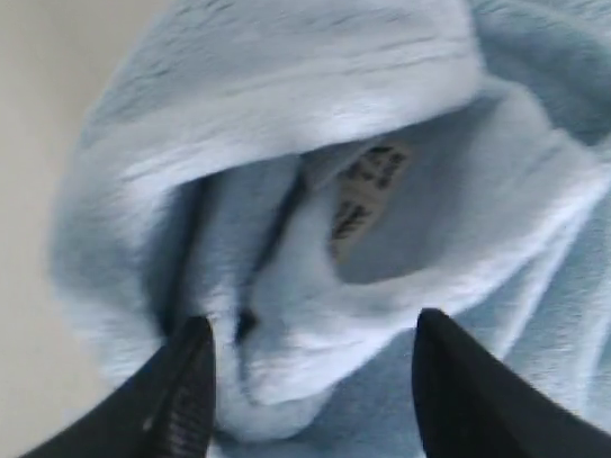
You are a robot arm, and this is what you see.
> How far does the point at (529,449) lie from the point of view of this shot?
about 7.0 cm
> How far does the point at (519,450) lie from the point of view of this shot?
about 7.0 cm
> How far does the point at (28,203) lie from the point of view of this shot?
about 27.9 cm
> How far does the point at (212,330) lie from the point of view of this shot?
about 11.6 cm
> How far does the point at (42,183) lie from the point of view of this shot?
about 27.5 cm
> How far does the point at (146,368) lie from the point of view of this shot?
about 9.5 cm
